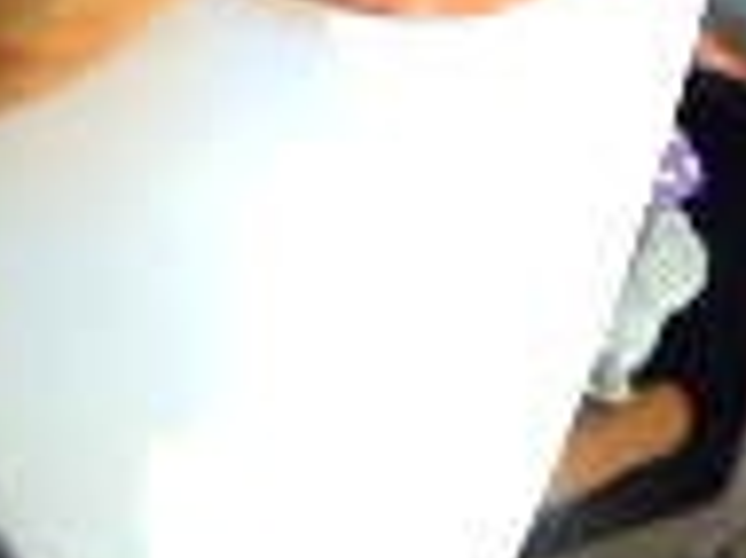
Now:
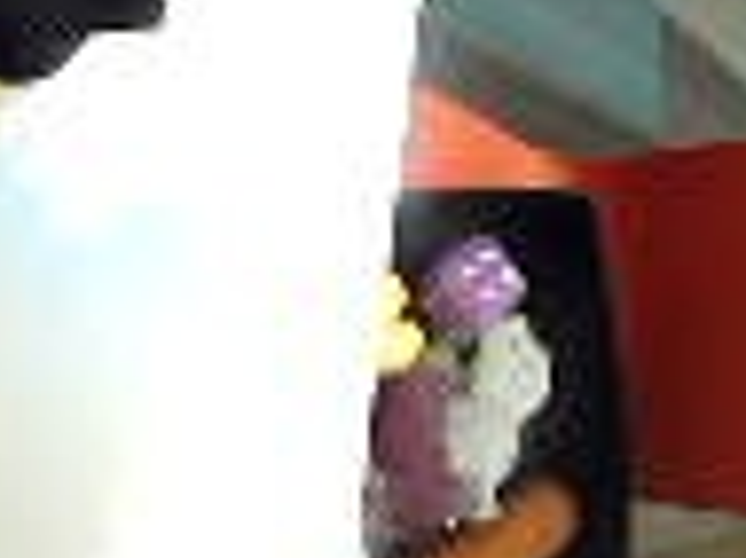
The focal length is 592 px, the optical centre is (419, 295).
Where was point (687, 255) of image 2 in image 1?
out of view
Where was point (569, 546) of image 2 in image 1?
[678, 452]
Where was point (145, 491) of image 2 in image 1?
[423, 257]
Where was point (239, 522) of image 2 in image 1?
[502, 315]
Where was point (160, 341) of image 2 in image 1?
[476, 99]
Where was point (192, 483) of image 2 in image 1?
[470, 260]
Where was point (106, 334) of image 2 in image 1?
[424, 75]
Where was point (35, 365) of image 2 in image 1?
[342, 90]
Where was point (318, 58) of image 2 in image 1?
out of view
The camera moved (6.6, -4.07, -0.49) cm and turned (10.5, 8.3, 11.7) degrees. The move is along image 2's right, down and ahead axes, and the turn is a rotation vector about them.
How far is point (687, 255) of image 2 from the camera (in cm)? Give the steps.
Same point in image 1: out of view, so can't triangulate
Depth ≈ 59.4 cm
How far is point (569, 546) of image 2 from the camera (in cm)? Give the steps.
Same point in image 1: (678, 452)
Lens distortion: too large to triangulate
Depth ≈ 58.9 cm
